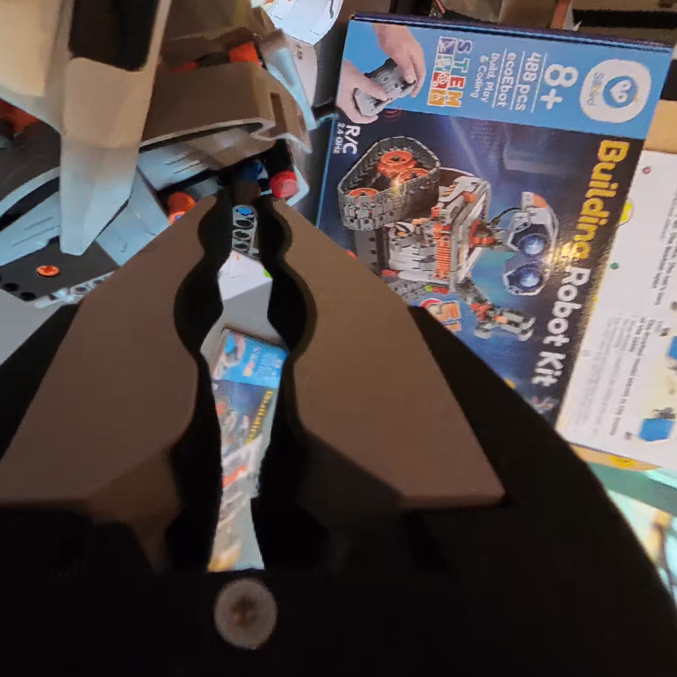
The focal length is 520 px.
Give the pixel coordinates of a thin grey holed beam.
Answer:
(243, 232)

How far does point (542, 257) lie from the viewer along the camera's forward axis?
0.431m

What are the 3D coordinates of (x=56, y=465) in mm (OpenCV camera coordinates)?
(-37, 16, 67)

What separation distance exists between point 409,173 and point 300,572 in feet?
1.252

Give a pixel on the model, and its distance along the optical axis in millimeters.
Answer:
[211, 97], 124 millimeters

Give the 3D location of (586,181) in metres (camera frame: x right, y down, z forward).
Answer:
(0.179, -0.121, 0.408)

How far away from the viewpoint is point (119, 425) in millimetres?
72

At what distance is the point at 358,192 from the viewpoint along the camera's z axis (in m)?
0.408

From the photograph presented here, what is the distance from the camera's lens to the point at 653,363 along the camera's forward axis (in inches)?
21.39

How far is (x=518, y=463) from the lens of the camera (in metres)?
0.077

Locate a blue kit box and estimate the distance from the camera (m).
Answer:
(488, 198), 0.411 m

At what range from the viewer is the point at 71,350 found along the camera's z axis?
0.266 feet

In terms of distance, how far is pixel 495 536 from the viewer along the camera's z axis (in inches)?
2.71

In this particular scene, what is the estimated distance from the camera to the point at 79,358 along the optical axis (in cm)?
8.0
